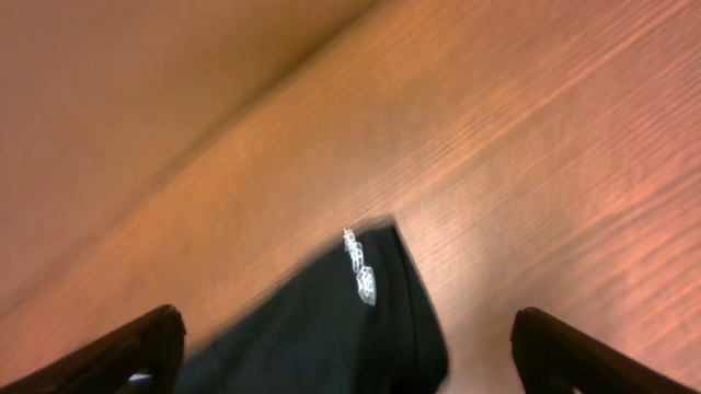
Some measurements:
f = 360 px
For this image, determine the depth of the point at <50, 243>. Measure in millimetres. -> The point at <50, 243> sits about 334 millimetres away.
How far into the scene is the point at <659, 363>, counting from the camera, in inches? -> The camera is 8.2 inches from the point at <659, 363>.
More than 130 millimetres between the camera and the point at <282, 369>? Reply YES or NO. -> YES
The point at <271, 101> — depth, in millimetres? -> That's 340 millimetres.
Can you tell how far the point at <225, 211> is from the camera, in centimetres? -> 32.3 centimetres from the camera.
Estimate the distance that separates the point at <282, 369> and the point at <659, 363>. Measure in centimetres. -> Best guess: 24.6 centimetres.
